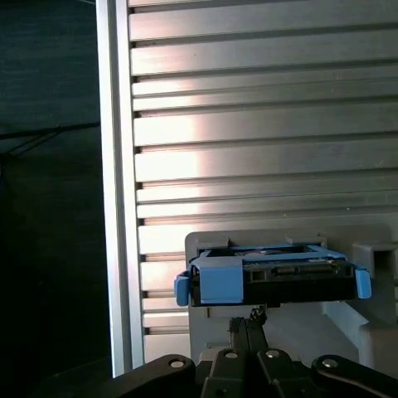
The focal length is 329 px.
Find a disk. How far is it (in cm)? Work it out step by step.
Location: (271, 278)
Opposite edges: (175, 278), (368, 272)
Apparent span = √((368 - 175)² + (278 - 272)²) = 193 px
Physical span ≈ 11.3 cm
Depth = focal length · physical span / apparent span = 329 · 11.3 / 193 = 19.3 cm
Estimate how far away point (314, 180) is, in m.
0.35
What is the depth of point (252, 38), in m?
0.36
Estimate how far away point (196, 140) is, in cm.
35.9
